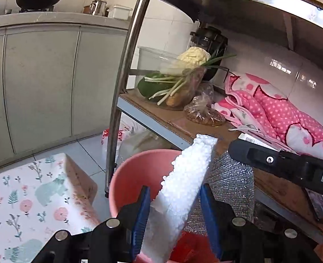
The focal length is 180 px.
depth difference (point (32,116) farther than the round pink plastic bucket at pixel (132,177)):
46.0cm
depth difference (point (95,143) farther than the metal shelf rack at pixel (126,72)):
59.5cm
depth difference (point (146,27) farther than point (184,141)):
51.7cm
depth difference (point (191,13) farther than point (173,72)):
14.4cm
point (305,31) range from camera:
29.8cm
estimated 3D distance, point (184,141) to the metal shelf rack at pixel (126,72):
29.0cm
